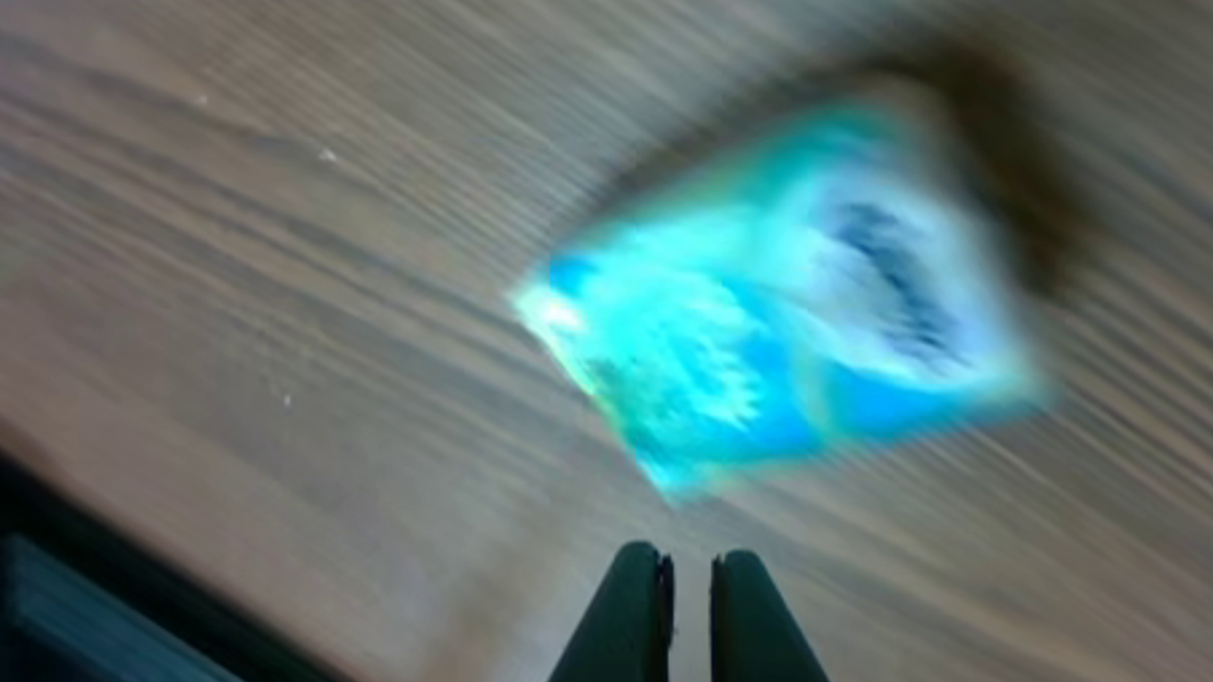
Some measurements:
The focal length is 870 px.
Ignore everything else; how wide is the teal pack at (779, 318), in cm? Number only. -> 5.0
